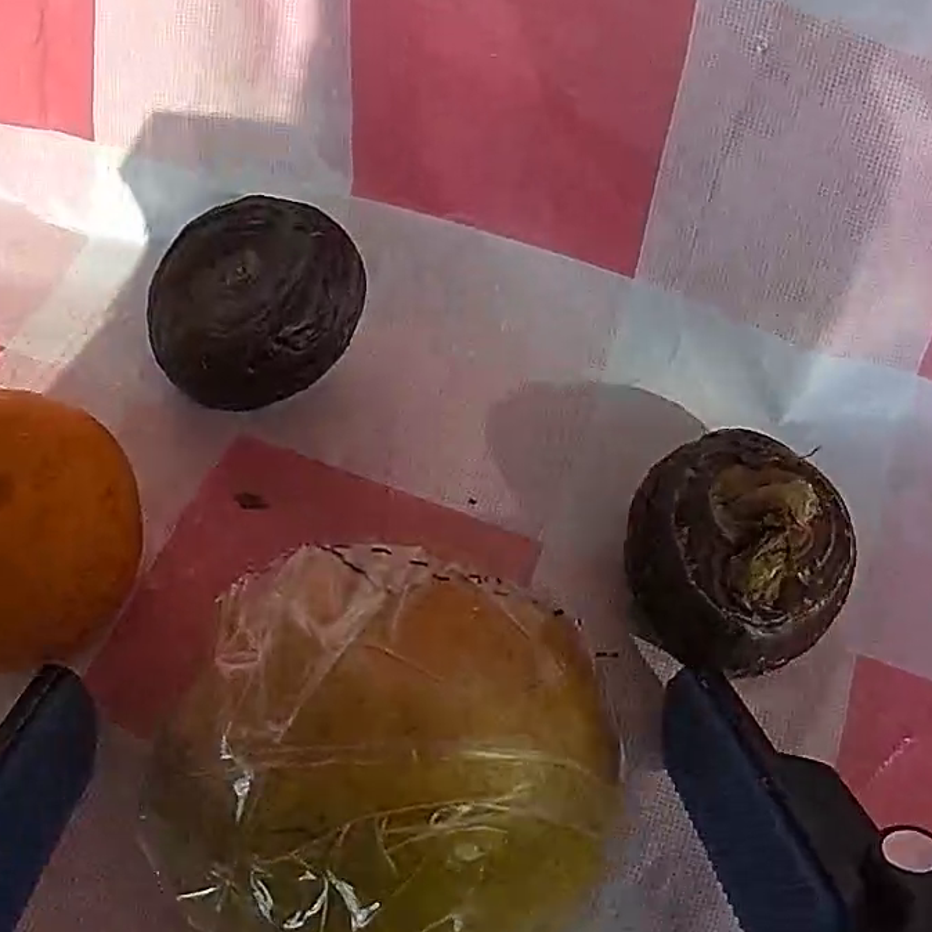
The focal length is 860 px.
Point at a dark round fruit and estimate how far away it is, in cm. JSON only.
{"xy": [259, 321], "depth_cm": 13.5}
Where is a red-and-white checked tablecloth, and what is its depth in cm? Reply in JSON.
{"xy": [515, 93], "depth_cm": 13.1}
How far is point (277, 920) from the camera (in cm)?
8.2
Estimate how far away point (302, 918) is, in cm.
8.1
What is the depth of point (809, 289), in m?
0.130
